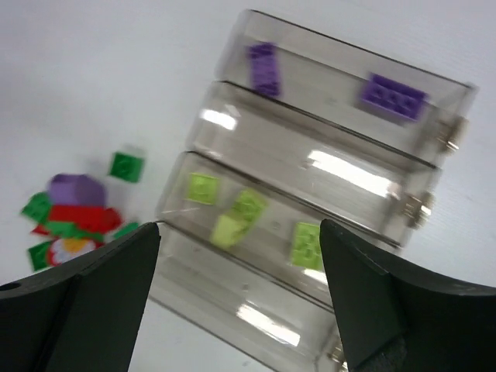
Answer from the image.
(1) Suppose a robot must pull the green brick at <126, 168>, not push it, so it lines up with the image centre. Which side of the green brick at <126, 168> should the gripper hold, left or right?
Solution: right
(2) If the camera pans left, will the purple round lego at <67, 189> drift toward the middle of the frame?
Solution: yes
